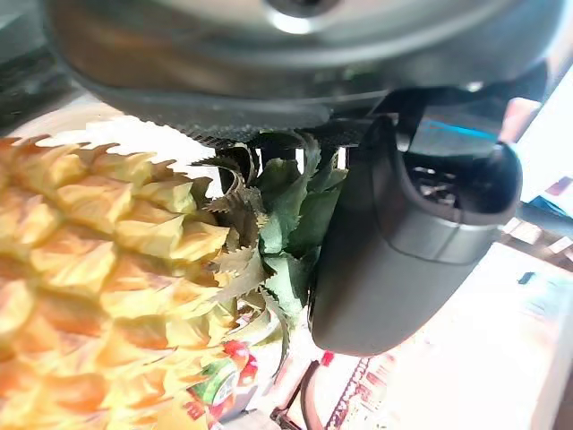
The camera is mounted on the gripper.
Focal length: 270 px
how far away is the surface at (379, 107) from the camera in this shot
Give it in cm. 5.2 centimetres.
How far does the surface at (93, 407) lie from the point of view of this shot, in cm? 6.9 centimetres.
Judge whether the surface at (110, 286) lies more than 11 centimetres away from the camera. No.
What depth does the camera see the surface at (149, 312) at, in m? 0.077 metres.
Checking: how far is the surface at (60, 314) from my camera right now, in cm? 6.8 centimetres.
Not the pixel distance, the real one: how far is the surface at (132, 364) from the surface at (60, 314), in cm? 2.2 centimetres.
